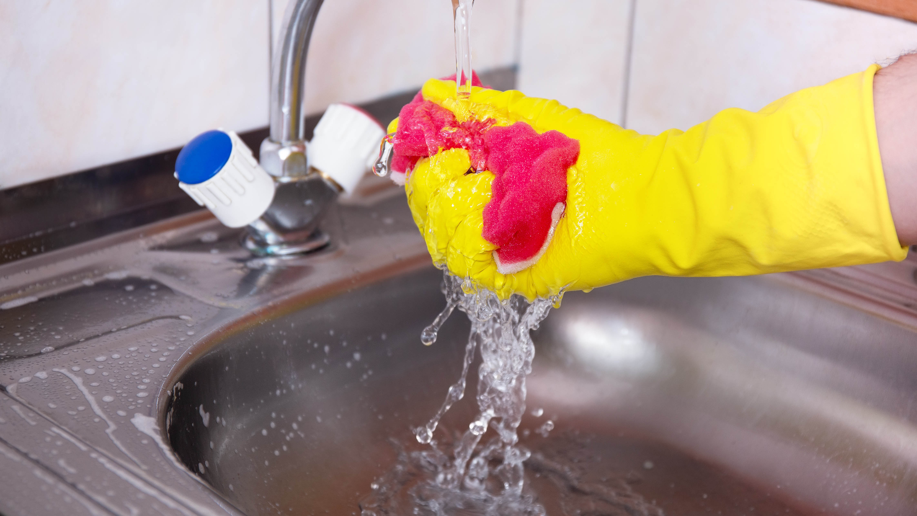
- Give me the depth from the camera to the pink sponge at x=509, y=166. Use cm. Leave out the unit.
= 59.7
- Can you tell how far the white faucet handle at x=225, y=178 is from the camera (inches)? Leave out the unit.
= 28.0
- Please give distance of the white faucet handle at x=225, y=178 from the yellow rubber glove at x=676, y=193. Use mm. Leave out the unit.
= 265
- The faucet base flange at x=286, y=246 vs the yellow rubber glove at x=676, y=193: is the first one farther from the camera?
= Yes.
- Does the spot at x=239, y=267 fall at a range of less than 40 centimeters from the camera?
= No.
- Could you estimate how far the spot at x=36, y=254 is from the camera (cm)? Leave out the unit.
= 74.0
